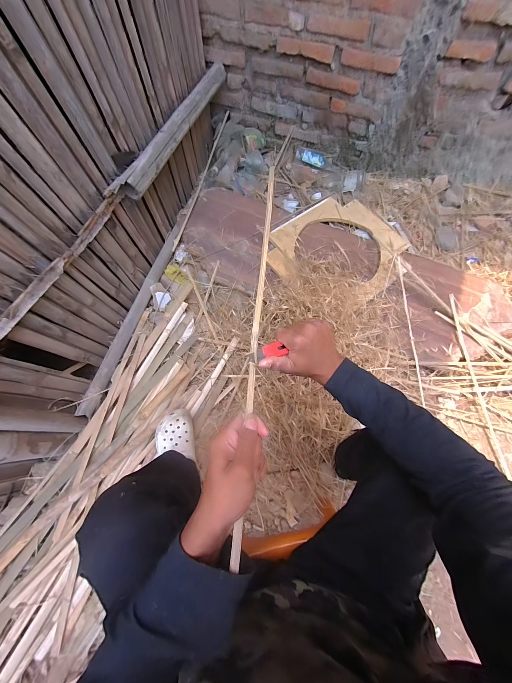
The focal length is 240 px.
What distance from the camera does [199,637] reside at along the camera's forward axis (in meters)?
0.23

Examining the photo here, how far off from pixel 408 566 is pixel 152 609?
1.249 feet

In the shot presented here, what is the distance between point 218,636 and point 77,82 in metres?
0.95

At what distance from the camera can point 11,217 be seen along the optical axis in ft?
1.56

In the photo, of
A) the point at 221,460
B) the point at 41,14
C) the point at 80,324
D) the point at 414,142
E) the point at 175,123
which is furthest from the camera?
the point at 414,142

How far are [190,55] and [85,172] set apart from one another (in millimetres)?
634

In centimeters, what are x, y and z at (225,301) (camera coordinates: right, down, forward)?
(-11.5, -15.1, 91.2)

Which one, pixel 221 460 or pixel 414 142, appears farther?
pixel 414 142

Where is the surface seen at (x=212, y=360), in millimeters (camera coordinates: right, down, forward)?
(-149, 64, 824)

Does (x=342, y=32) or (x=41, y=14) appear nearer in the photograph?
(x=41, y=14)

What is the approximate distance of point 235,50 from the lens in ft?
3.06

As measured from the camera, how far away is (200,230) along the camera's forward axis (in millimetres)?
973

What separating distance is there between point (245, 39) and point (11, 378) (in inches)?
53.53

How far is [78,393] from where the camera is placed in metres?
0.72

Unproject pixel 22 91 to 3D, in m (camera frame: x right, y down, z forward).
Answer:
(-0.429, -0.459, 0.443)

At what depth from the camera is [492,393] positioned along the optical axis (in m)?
0.80

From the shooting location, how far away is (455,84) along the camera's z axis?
0.84 m

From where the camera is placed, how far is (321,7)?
77.7 centimetres

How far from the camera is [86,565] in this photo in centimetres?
28.6

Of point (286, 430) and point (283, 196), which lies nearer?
point (286, 430)

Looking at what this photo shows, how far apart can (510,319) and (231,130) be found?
4.450ft

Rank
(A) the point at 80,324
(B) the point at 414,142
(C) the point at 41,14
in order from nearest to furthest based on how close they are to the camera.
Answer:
(C) the point at 41,14 < (A) the point at 80,324 < (B) the point at 414,142

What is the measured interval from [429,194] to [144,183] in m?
1.16
